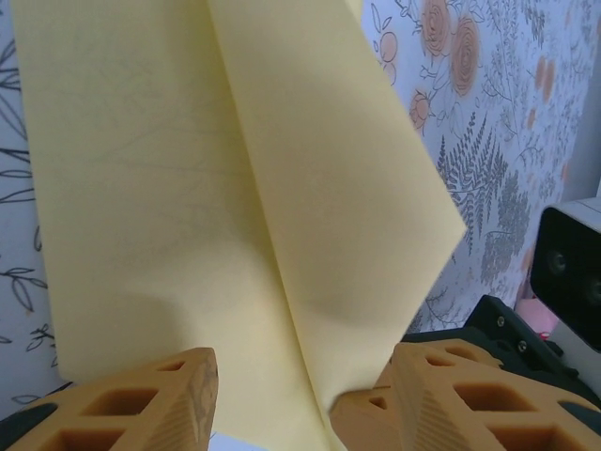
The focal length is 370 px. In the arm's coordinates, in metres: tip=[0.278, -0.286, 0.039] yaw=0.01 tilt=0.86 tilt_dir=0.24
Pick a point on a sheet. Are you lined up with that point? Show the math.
Sheet: at (236, 188)
Spot straight below the gripper: (231, 324)
Gap right in the image ≈ 0.004 m
Gap up in the image ≈ 0.041 m
Image right, in the arm's axes = (cos(yaw), sin(yaw)) = (cos(0.01), sin(0.01)) = (1.000, 0.010)
Image up, in the arm's axes = (-sin(yaw), cos(yaw)) = (-0.010, 1.000)
Move = gap right × image right + gap up × image up = 0.004 × (1.000, 0.010) + 0.041 × (-0.010, 1.000) = (0.004, 0.041) m
Goal = tip + move = (0.278, -0.286) + (0.004, 0.041) = (0.282, -0.245) m
Length of the move = √(0.004² + 0.041²) = 0.041 m
Lined up (within 0.02 m)? 0.041 ≥ 0.02, so no
